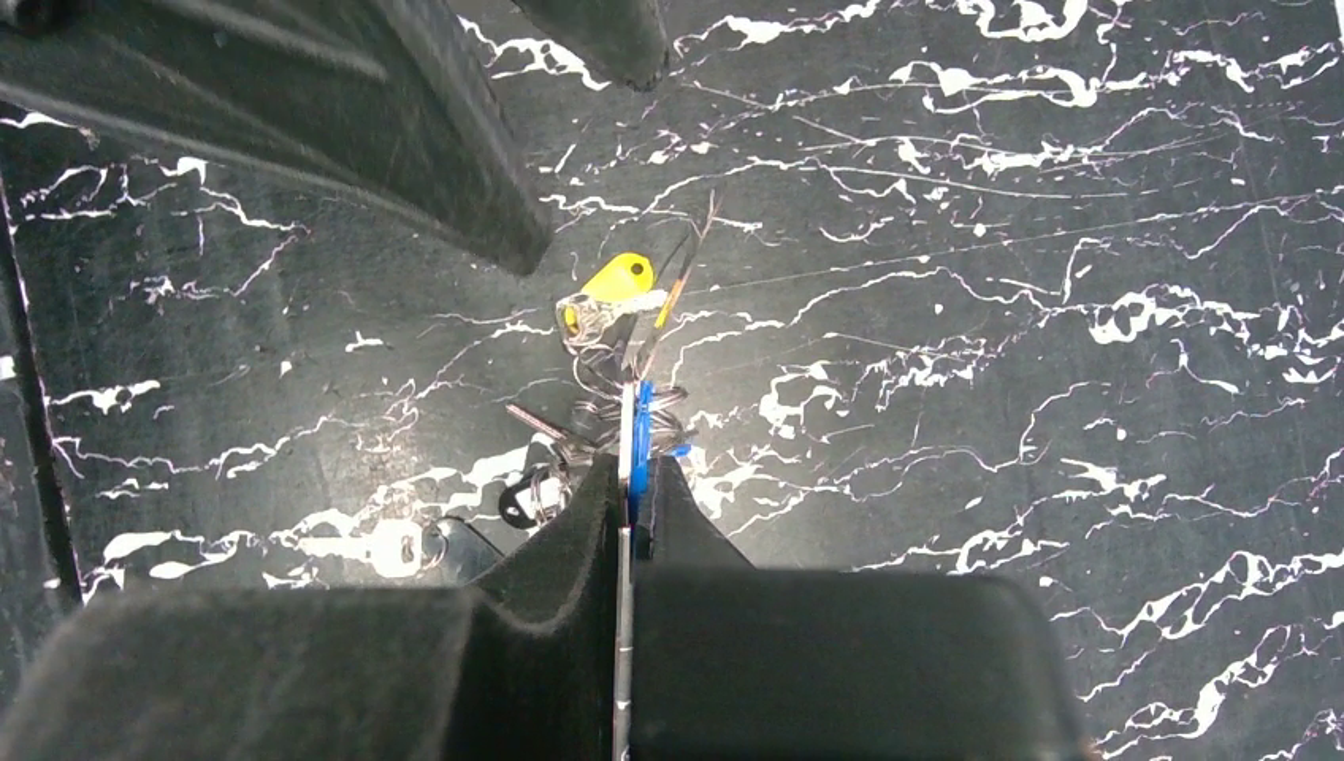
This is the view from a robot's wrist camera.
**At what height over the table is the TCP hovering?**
To bring its tips level with the table, the hand must descend 17.8 cm.

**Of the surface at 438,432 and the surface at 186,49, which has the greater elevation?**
Of the surface at 438,432 and the surface at 186,49, the surface at 186,49 is higher.

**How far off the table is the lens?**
The camera is 32.7 cm above the table.

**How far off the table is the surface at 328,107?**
Measured up from the table, the surface at 328,107 is at 22.7 cm.

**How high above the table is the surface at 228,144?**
Relative to the table, the height of the surface at 228,144 is 21.9 cm.

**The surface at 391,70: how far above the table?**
Relative to the table, the height of the surface at 391,70 is 23.5 cm.

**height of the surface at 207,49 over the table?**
Relative to the table, the height of the surface at 207,49 is 22.8 cm.

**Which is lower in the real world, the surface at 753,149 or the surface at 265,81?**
Of the surface at 753,149 and the surface at 265,81, the surface at 753,149 is lower.

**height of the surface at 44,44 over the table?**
The surface at 44,44 is 22.5 cm above the table.

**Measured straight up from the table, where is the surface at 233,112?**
Relative to the table, the height of the surface at 233,112 is 22.1 cm.

